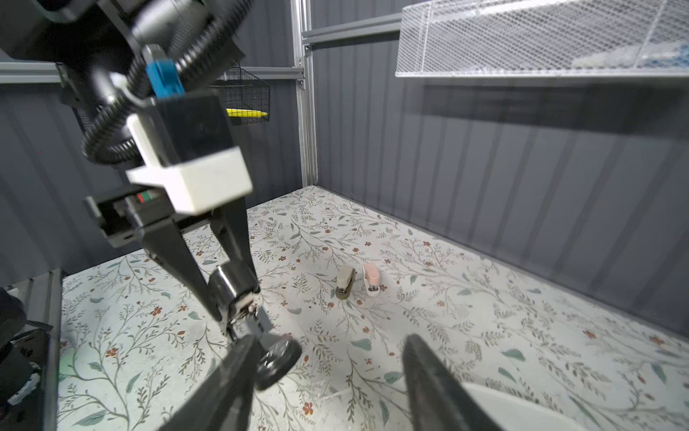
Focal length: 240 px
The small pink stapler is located 0.38 metres from the end effector's fingertips.
